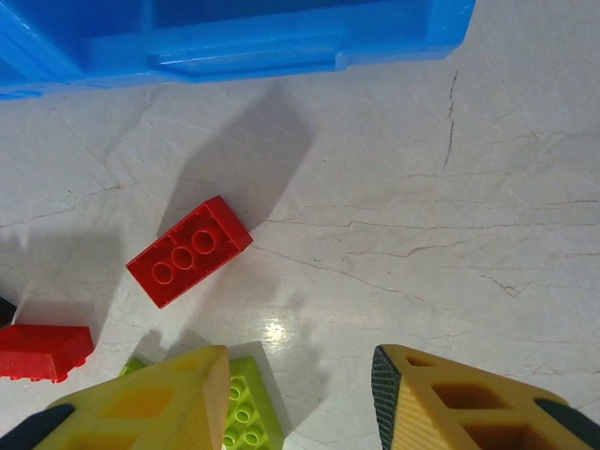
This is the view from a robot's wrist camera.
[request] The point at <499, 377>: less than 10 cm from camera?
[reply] yes
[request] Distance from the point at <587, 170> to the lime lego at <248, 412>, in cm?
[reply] That's roughly 21.7 cm.
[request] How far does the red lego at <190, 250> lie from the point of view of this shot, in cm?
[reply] I'd say 19.5 cm.
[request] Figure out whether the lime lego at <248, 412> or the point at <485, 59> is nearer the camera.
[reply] That's the point at <485, 59>.
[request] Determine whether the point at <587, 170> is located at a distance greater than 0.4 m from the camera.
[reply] no
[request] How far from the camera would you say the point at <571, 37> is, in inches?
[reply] Roughly 6.2 in.
